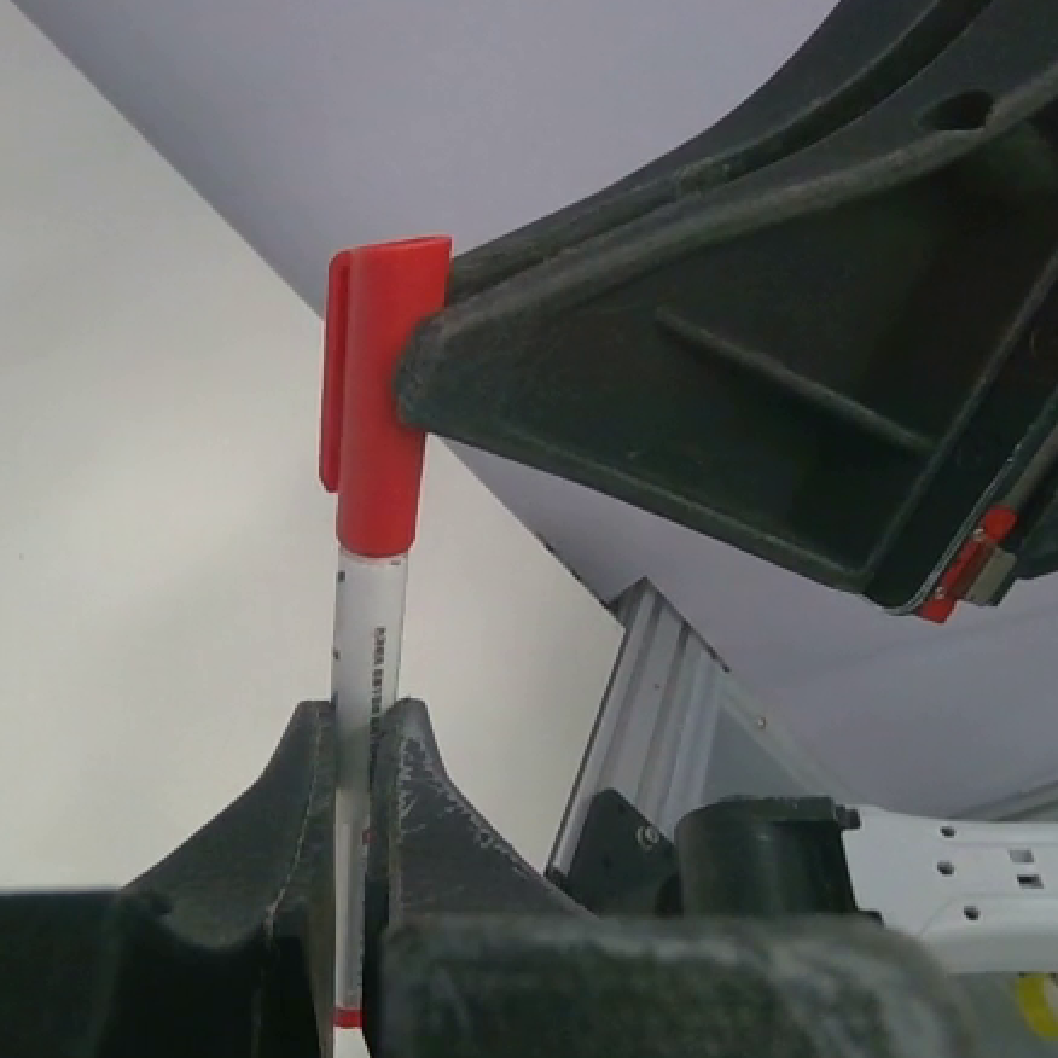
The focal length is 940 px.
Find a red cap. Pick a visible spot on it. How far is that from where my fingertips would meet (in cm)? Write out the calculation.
Where the fingertips would meet: pixel (365, 720), depth ≈ 14.8 cm
Red cap: pixel (387, 286), depth ≈ 10.7 cm
Forward = object depth - fingertip depth = 10.7 - 14.8 = -4.1 cm
Right of the fingertips ≈ 0.5 cm
Down from the fingertips ≈ -5.6 cm
Total distance = √(forward² + right² + down²) = √((-4.1)² + 0.5² + (-5.6)²) = 7.0 cm
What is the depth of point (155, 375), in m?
0.497
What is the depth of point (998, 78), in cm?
11.9
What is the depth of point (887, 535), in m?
0.139
